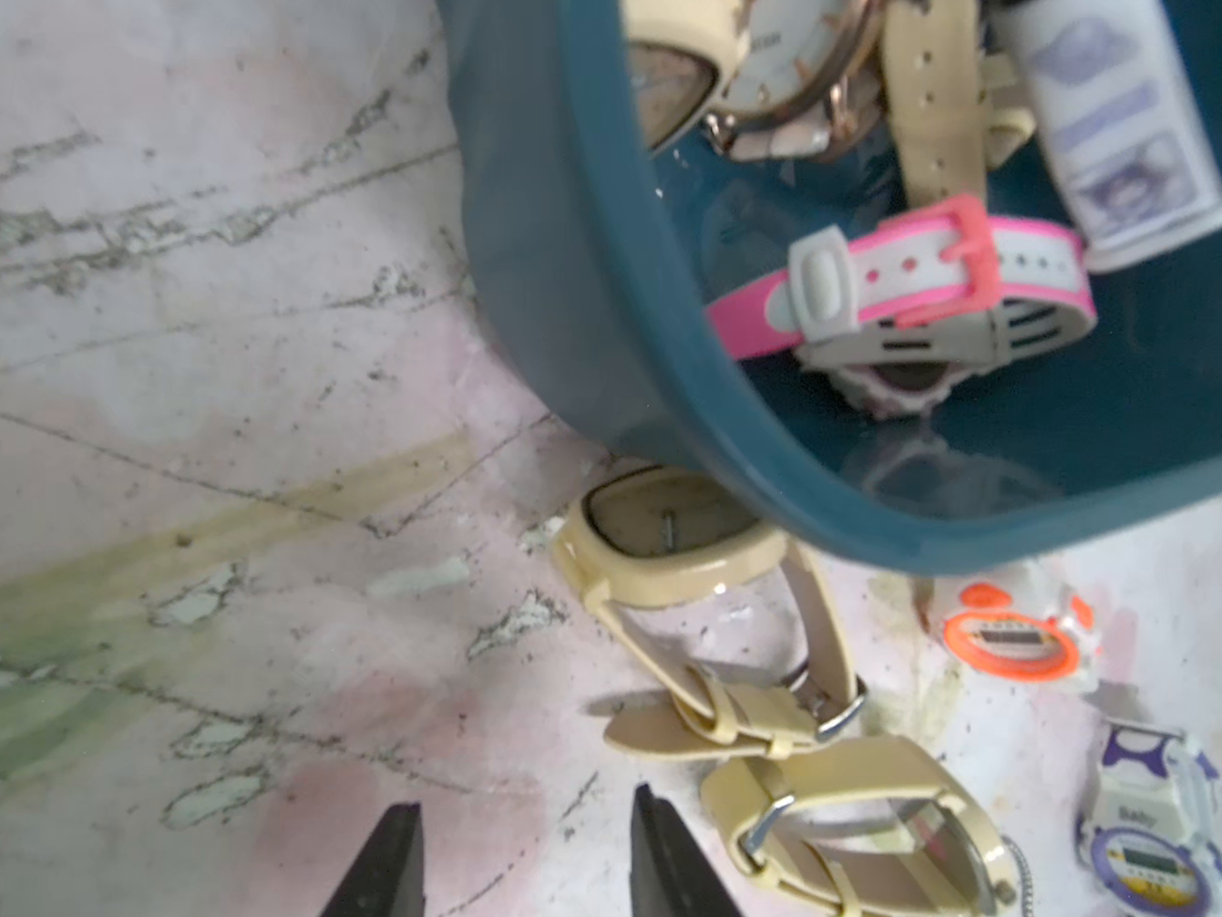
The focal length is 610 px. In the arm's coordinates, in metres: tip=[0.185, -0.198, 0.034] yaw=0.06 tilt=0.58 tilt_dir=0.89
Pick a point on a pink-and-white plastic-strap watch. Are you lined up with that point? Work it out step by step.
Pink-and-white plastic-strap watch: pixel (963, 287)
Spot straight below the gripper: (477, 766)
Gap right in the image: about 0.068 m
Gap up in the image: about 0.081 m
Image right, in the arm's axes = (cos(yaw), sin(yaw)) = (cos(0.06), sin(0.06)) = (0.998, 0.060)
Image up, in the arm's axes = (-sin(yaw), cos(yaw)) = (-0.060, 0.998)
Move = gap right * image right + gap up * image up = 0.068 * (0.998, 0.060) + 0.081 * (-0.060, 0.998) = (0.063, 0.085) m
Goal = tip + move = (0.185, -0.198) + (0.063, 0.085) = (0.248, -0.113) m
Distance to move = sqrt(0.063^2 + 0.085^2) = 0.106 m
Lined up (within 0.02 m)? 0.106 >= 0.02, so no
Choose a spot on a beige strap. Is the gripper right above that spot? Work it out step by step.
Beige strap: pixel (945, 880)
Spot straight below the gripper: (477, 766)
Gap right in the image: about 0.115 m
Gap up in the image: about -0.042 m
Image right, in the arm's axes = (cos(yaw), sin(yaw)) = (cos(0.06), sin(0.06)) = (0.998, 0.060)
Image up, in the arm's axes = (-sin(yaw), cos(yaw)) = (-0.060, 0.998)
Move = gap right * image right + gap up * image up = 0.115 * (0.998, 0.060) + (-0.042) * (-0.060, 0.998) = (0.117, -0.035) m
Goal = tip + move = (0.185, -0.198) + (0.117, -0.035) = (0.302, -0.233) m
Distance to move = sqrt(0.117^2 + (-0.035)^2) = 0.122 m
Lined up (within 0.02 m)? 0.122 >= 0.02, so no
